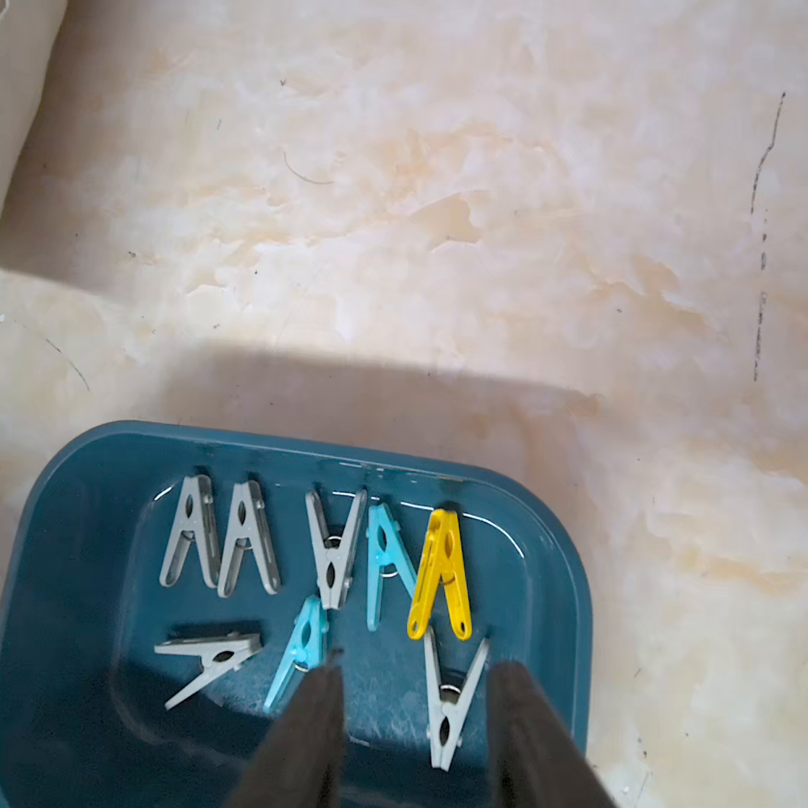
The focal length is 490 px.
Is the yellow clothespin at 439,567 within 0.03 metres of the gripper's line of approach? Reply YES or NO.

NO

Am I, at my fingertips, closer than 0.3 metres to the teal-blue clothespin at 387,546? Reply YES or NO.

YES

how far ahead of the gripper tips is the yellow clothespin at 439,567 along its axis
Answer in a sentence.

The yellow clothespin at 439,567 lies ahead of the gripper tips, along the gripper axis, by 0.117 metres.

